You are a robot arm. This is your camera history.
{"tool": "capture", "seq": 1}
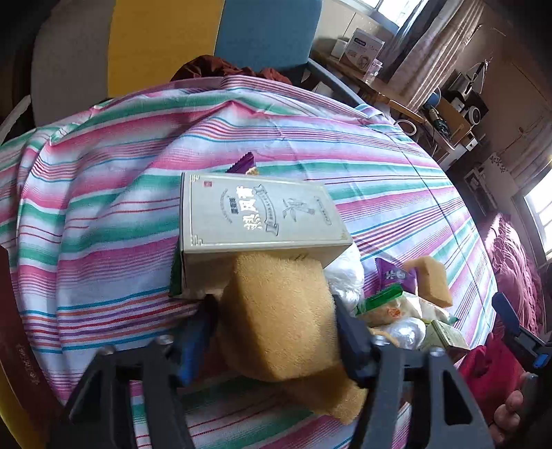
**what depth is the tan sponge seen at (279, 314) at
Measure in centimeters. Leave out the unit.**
8.4

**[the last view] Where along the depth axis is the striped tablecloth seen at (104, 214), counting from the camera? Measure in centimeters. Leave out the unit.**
13.9

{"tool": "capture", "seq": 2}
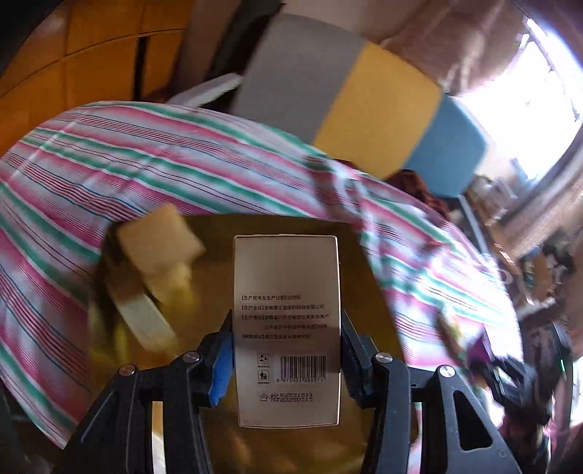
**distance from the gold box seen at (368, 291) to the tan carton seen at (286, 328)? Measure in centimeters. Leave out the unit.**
17.4

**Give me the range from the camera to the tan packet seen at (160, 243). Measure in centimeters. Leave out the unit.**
15.3

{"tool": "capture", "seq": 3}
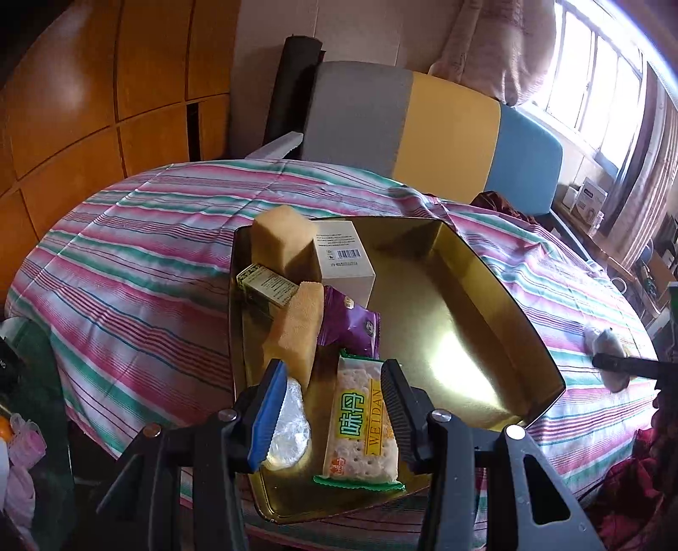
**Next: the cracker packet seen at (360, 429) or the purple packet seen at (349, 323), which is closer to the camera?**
cracker packet

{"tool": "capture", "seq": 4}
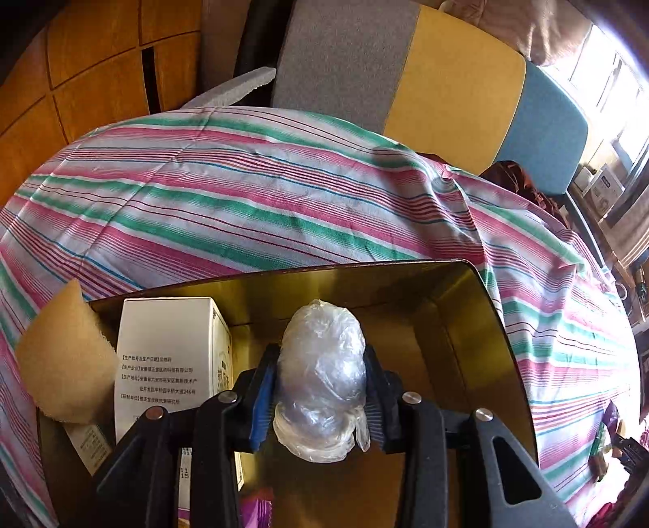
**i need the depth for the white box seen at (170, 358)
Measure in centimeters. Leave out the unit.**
8.8

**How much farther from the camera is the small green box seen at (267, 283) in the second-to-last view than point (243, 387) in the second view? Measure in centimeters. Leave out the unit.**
15.5

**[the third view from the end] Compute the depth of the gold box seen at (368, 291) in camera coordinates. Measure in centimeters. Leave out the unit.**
24.3

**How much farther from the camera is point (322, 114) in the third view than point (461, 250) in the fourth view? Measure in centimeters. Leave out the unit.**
65.0

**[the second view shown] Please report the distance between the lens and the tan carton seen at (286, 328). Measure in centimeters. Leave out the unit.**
9.7

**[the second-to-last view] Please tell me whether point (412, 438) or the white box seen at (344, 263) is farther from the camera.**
white box seen at (344, 263)

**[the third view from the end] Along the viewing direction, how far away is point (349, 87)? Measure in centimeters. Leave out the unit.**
65.4

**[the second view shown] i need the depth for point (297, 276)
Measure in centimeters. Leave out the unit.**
10.7

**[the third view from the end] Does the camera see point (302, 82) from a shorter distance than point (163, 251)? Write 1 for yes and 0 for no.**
0

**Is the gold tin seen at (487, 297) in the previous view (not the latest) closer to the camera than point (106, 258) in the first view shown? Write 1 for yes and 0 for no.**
0

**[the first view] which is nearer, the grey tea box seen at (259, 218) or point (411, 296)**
grey tea box seen at (259, 218)

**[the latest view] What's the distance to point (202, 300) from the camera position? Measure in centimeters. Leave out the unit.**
10.2

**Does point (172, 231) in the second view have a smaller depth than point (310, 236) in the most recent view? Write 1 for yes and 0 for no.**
1

